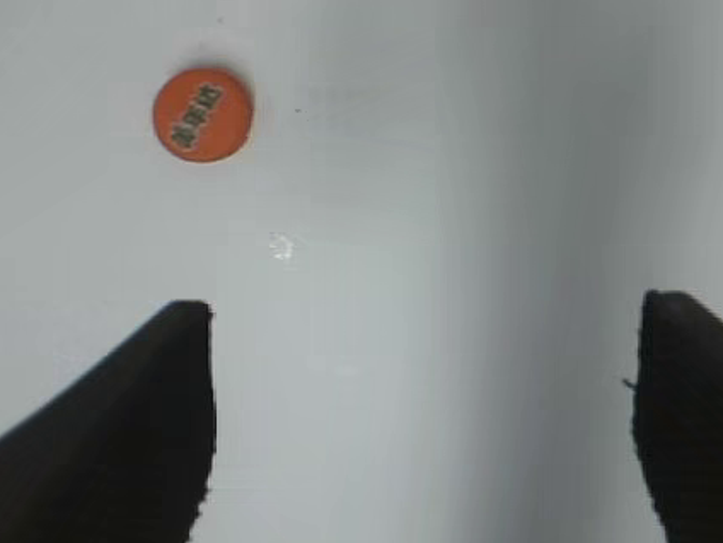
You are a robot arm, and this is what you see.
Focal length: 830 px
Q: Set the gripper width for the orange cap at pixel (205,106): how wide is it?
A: Around 3 centimeters across.
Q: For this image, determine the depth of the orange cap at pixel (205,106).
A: 25 centimeters, roughly.
